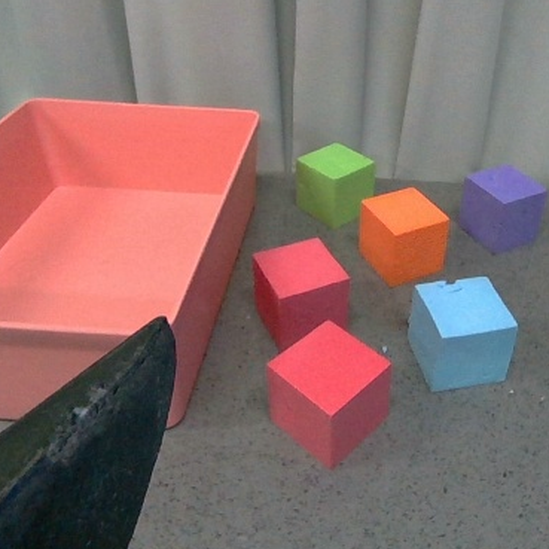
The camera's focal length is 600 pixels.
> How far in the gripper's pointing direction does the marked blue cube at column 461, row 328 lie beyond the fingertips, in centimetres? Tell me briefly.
25.2 cm along the approach axis.
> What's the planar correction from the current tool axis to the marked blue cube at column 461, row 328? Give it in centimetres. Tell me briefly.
You'd move 6.0 cm right and 20.3 cm down.
